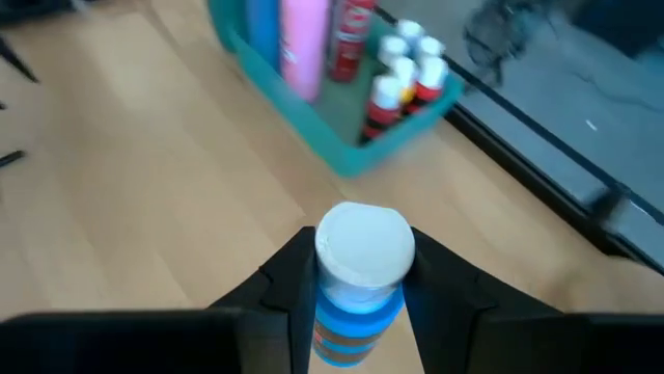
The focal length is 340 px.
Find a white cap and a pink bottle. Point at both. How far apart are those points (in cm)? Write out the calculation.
White cap: at (386, 95), depth ~ 33.8 cm
Pink bottle: at (298, 58), depth ~ 38.6 cm
Offset in the image plane ~ 10.8 cm
Depth offset = 38.6 - 33.8 = 4.8 cm
Total distance = sqrt(offset in the image plane**2 + depth offset**2) = sqrt(10.8**2 + 4.8**2) = 11.8 cm
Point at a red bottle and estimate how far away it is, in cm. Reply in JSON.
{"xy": [347, 42], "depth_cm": 42.2}
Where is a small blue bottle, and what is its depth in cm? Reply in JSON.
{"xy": [268, 41], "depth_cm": 41.0}
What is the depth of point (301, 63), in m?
0.393
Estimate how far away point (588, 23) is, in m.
2.195
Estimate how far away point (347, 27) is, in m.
0.406
